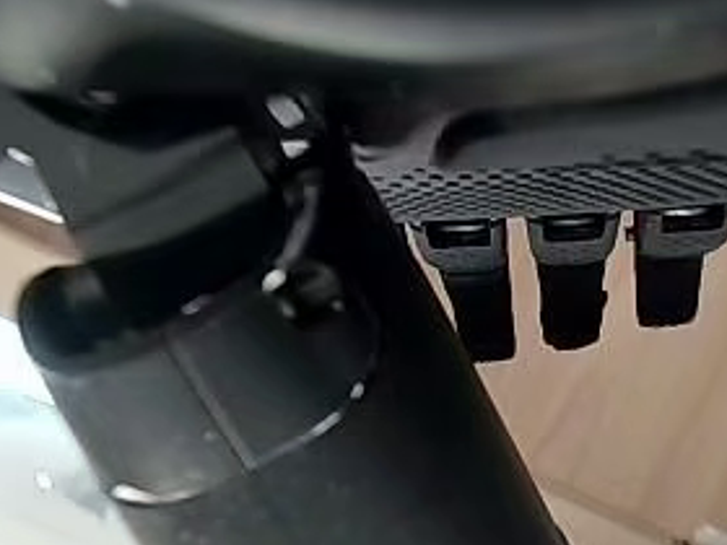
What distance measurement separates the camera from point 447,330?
0.068m

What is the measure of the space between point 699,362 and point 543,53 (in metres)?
0.512

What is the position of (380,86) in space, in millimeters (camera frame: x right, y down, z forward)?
(1, -13, 60)

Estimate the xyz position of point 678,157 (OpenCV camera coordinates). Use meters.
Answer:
(0.029, -0.011, 0.073)

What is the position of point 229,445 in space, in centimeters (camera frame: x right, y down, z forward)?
(-1.0, 1.3, 6.0)

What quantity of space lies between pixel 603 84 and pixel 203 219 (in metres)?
0.030

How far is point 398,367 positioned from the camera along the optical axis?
0.063m

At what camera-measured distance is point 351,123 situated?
0.215ft

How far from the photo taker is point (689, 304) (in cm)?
14.9

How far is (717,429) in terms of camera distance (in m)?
0.505

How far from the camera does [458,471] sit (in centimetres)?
6.5

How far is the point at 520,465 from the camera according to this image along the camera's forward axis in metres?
0.072

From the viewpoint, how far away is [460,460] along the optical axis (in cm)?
6.5

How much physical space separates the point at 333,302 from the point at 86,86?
0.073ft

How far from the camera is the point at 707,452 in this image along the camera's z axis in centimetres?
50.2

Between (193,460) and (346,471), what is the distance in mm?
11

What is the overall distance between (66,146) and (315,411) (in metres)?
0.026
